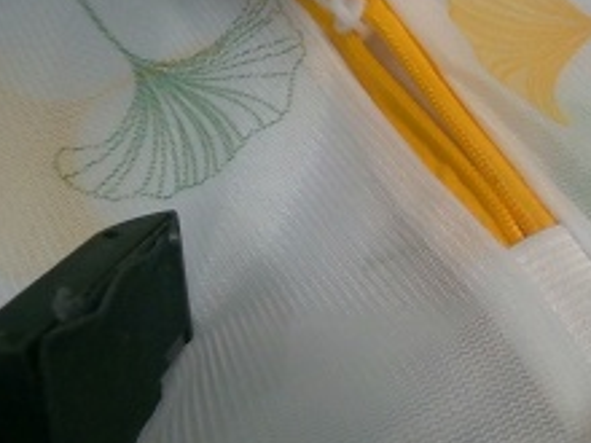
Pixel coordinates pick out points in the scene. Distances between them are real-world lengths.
direct distance the spot at (554,433)–the spot at (412,52) ... 3 in.
the spot at (412,52) observed depth ... 4 in.
camera depth of the spot at (342,302) ... 4 in.
viewer distance to the spot at (527,259) ... 3 in.
sensor-to-spot at (554,433) distance ... 3 in.
the spot at (525,240)/the spot at (380,119) farther from lens ... The spot at (380,119).
the spot at (339,143) camera distance ... 4 in.
